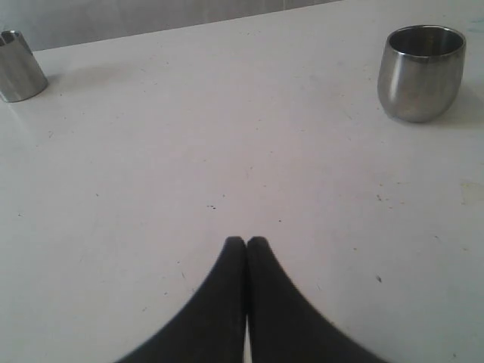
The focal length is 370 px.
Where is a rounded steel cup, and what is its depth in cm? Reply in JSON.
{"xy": [421, 72], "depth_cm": 33.3}
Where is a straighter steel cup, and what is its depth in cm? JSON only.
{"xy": [19, 66], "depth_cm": 52.0}
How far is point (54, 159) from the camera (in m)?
0.412
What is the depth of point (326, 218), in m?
0.293
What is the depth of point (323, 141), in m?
0.371
